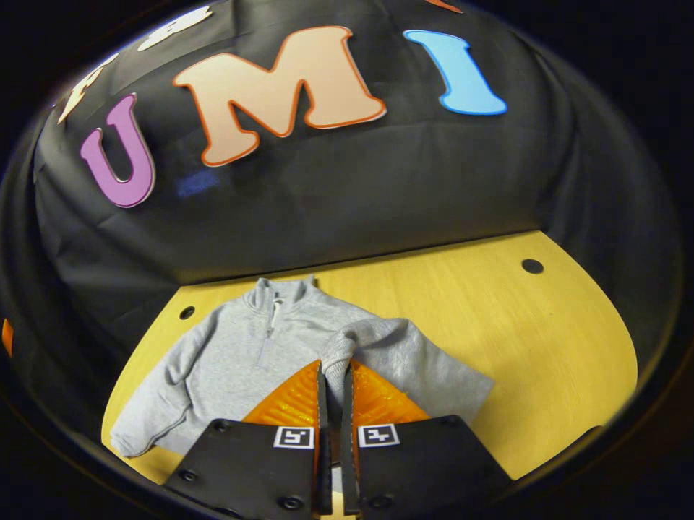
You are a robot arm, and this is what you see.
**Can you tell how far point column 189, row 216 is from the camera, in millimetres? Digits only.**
455

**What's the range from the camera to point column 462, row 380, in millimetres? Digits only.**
169

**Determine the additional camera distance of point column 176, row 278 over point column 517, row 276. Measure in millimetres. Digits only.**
179

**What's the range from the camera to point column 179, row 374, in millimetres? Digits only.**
300

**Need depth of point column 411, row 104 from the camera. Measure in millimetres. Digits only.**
341

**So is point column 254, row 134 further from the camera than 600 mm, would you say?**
Nope

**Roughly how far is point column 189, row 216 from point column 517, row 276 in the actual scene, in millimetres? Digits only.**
759

